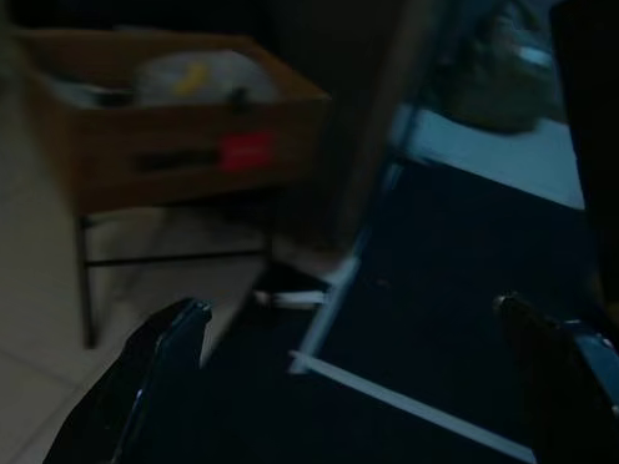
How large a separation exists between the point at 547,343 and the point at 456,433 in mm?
1073

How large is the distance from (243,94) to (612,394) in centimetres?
80.2

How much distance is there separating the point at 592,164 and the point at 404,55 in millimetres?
803

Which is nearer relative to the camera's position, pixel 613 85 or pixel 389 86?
pixel 613 85

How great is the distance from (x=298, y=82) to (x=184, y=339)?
94.2 centimetres

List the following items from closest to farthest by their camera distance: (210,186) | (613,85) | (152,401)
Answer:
(152,401) < (613,85) < (210,186)

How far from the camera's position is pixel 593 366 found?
0.250ft

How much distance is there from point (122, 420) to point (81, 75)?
99.7cm

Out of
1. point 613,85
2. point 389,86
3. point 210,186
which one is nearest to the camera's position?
point 613,85

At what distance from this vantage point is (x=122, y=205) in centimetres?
82.7

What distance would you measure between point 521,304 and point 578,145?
33.2 centimetres

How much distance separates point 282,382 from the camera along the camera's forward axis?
3.518 feet

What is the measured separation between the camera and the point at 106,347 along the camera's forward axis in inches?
42.03

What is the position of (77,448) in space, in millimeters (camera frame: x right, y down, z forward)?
(-31, 29, 68)

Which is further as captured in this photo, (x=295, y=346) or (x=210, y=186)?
(x=295, y=346)

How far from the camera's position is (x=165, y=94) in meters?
0.770

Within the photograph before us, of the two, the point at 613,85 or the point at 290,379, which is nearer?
the point at 613,85

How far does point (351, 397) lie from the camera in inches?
42.27

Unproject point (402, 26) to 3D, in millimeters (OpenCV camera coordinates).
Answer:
(196, -432, 1082)

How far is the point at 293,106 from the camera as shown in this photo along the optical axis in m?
0.874

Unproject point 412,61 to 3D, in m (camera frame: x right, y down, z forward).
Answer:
(0.223, -0.368, 1.111)

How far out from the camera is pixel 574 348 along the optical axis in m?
0.081

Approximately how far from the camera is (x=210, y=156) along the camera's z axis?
0.849 m
